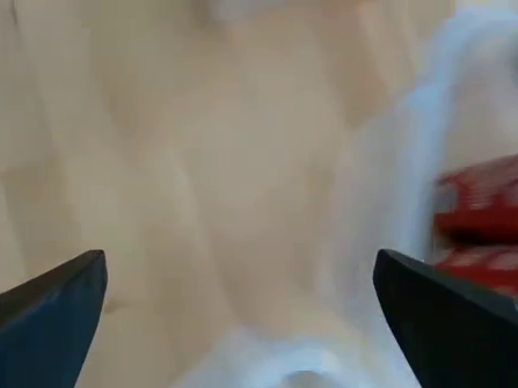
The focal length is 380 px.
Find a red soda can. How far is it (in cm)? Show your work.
Position in the image: (508, 200)
Edges: (507, 156), (507, 242)
Apparent size = 242 - 156 = 86 px
Real size ≈ 5.9 cm
Distance = focal length × real size / apparent size = 380 × 5.9 / 86 = 26.1 cm
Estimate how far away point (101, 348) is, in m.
0.29
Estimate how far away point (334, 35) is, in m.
0.33
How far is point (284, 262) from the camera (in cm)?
30.6
